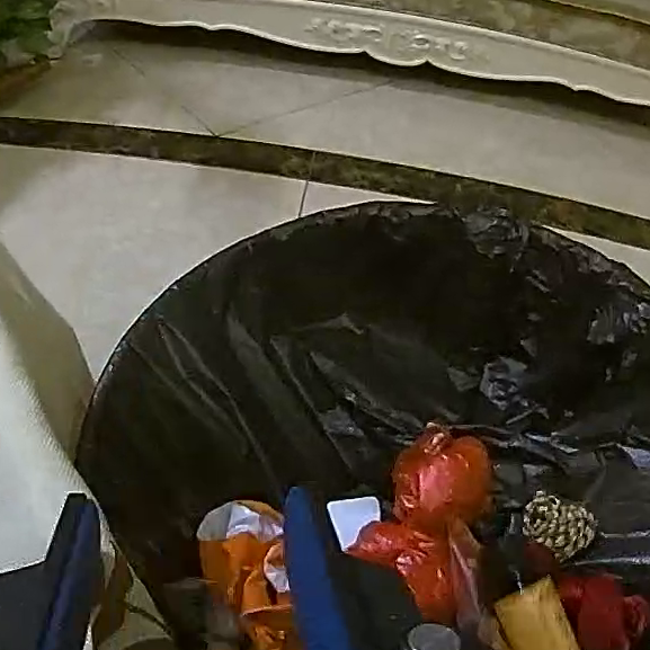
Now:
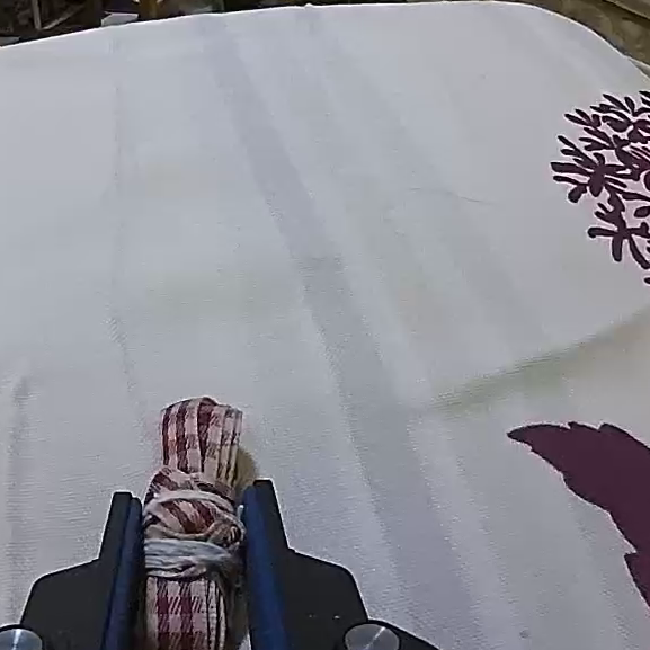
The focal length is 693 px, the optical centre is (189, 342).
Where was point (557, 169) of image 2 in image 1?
out of view
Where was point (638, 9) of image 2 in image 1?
out of view
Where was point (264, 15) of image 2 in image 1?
out of view
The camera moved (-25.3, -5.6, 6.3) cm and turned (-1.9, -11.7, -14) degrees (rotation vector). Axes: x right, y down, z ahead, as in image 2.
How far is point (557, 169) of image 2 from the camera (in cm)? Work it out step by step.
Same point in image 1: out of view, so can't triangulate
Depth ≈ 19.0 cm
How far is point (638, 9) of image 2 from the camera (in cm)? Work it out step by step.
Same point in image 1: out of view, so can't triangulate
Depth ≈ 103.0 cm
